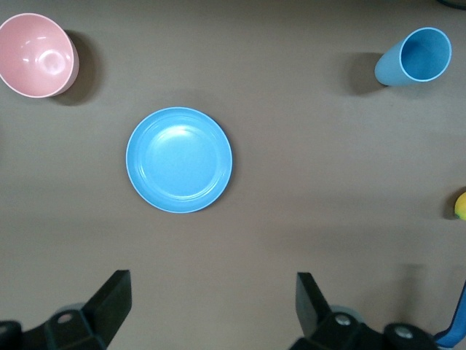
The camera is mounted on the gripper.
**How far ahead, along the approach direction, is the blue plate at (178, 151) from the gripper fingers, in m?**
Roughly 0.384 m.

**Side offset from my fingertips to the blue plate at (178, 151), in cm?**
9.2 cm to the left.

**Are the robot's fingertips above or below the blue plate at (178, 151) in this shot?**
Below.

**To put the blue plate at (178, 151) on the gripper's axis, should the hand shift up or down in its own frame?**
Up.

